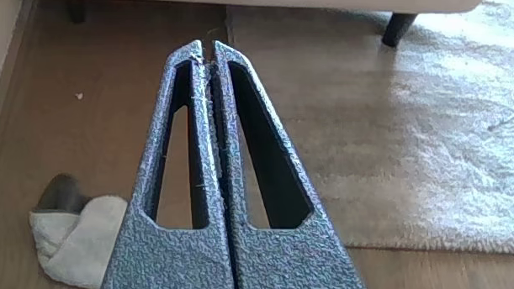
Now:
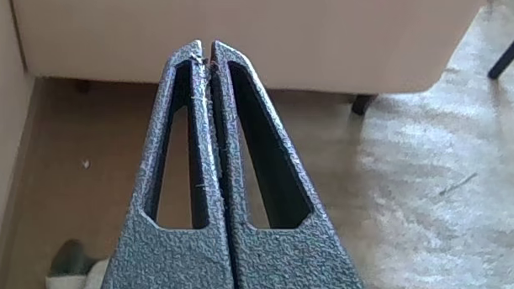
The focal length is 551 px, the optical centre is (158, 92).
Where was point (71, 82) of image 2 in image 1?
[64, 12]
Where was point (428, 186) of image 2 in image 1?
[474, 121]
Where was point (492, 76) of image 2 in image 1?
out of view
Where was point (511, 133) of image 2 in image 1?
out of view
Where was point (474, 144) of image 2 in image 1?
out of view
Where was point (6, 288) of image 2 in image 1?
out of view
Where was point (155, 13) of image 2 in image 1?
out of view
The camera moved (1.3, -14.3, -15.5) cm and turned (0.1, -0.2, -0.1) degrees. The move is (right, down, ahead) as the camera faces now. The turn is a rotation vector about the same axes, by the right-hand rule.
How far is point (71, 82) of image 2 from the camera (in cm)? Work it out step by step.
Match in image 1: (64, 12)
Lens distortion: small
Corrected for the turn = (64, 12) rotated by (-0.1, 0.2, 0.1) degrees = (66, 13)
Shift in y = 13 − 82 = -69 px
Pixels from centre = 13 − 92 = -79 px
Depth = (focal length × move down − pixels from centre × move ahead) / shift = (551 × (-14.3) − (-79) × (-15.5)) / (-69) = (-7879.3 − 1224.5) / (-69) = -9103.8 / (-69) = 131.9 cm
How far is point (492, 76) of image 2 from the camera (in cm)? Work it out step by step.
Match in image 1: out of view, so can't triangulate
Estimated depth ≈ 136.1 cm
